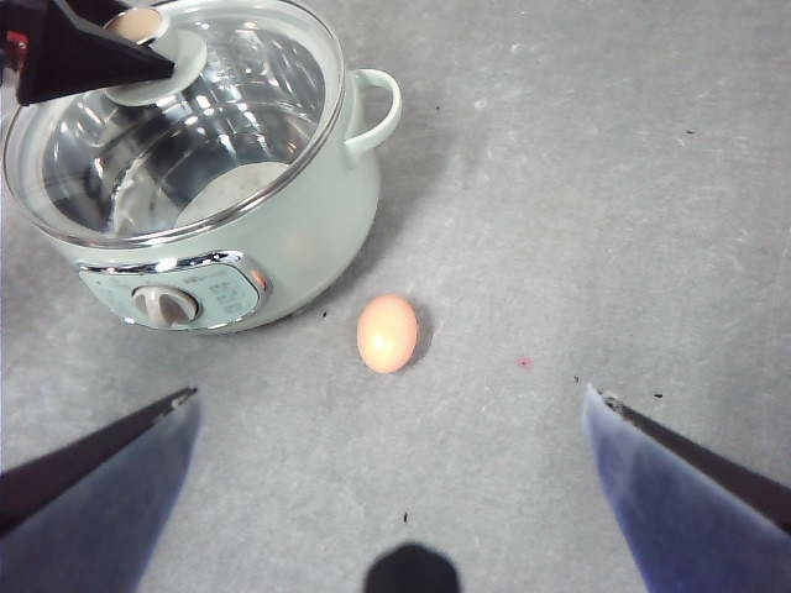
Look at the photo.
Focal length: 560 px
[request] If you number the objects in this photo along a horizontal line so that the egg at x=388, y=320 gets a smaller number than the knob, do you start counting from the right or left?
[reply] Right
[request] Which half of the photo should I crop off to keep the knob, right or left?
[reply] Right
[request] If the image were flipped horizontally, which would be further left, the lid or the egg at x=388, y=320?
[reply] The egg
